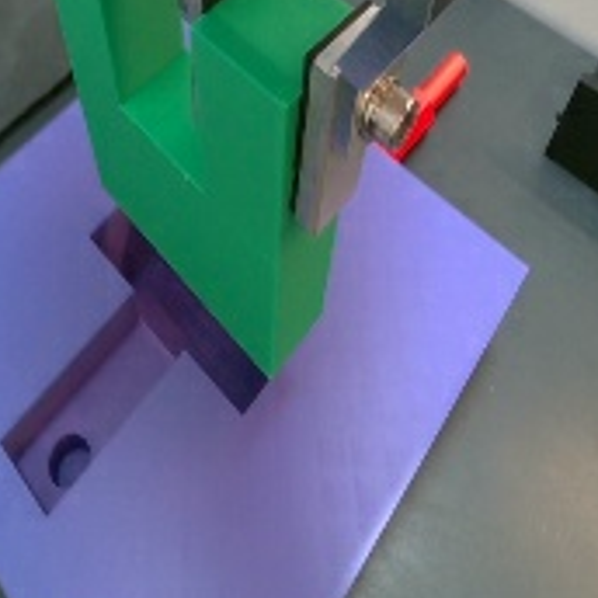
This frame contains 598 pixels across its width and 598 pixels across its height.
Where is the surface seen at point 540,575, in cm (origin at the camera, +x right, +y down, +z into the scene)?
(11.0, 9.4, 26.7)

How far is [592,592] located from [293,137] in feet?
0.762

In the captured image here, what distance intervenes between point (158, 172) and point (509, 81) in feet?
1.019

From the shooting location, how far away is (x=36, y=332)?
23.6cm

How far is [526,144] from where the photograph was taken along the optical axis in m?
0.377

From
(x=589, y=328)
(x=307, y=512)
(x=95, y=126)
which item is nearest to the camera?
(x=95, y=126)

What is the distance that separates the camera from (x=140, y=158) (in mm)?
180

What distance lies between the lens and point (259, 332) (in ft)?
0.589

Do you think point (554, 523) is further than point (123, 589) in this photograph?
Yes

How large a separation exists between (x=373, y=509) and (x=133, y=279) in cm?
16.0

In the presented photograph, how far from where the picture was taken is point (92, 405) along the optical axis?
0.809 feet

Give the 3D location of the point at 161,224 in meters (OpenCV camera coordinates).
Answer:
(-0.050, -0.020, 0.194)

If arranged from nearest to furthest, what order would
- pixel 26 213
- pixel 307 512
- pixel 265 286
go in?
1. pixel 265 286
2. pixel 307 512
3. pixel 26 213

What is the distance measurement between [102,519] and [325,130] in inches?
6.02

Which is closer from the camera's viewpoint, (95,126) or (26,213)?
(95,126)

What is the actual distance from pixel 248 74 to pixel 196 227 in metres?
0.064

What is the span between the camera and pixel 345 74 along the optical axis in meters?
0.109

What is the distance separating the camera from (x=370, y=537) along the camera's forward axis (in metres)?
0.214

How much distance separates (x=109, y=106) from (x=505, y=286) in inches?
7.34

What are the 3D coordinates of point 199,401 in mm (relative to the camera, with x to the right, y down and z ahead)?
(-42, 32, 230)

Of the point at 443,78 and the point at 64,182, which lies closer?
the point at 64,182

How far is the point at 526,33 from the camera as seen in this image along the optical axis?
423 mm

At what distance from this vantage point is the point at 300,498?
0.218 m
